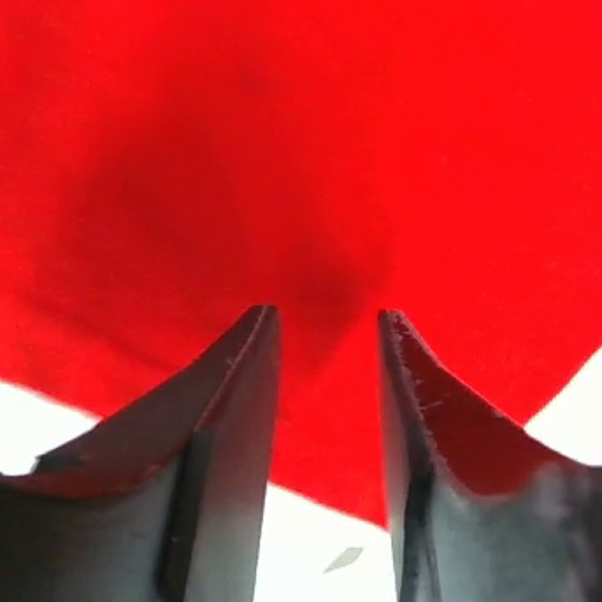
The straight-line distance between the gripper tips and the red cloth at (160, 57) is 2.5 inches.
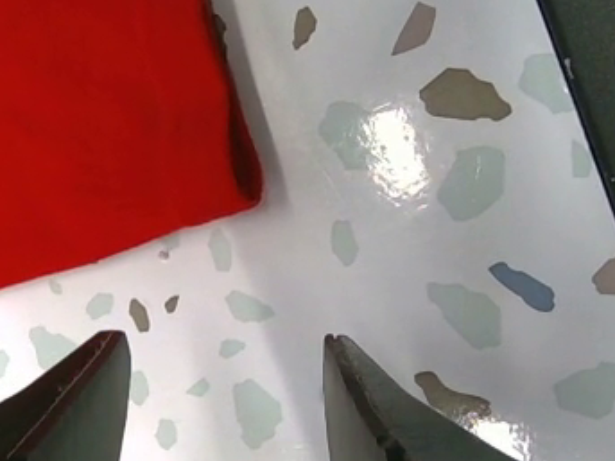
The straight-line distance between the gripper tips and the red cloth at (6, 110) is 4.6 inches.
